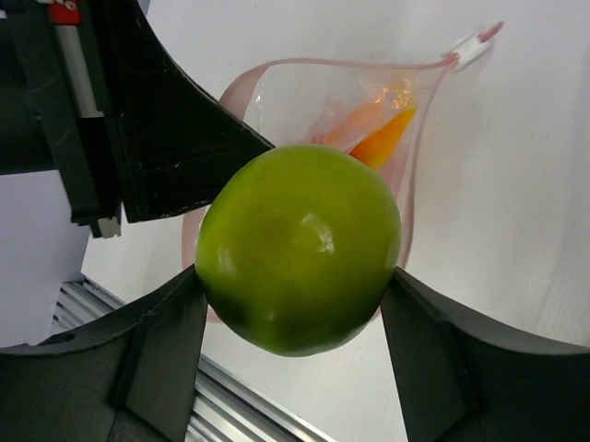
Of the surface at (506, 19) and the surface at (19, 107), the more distant from the viewpoint is the surface at (506, 19).
Along the camera's viewing axis, the surface at (195, 136) is sixteen centimetres out.
Between the surface at (97, 410) and the surface at (15, 90), the greater distance from the camera belongs to the surface at (15, 90).
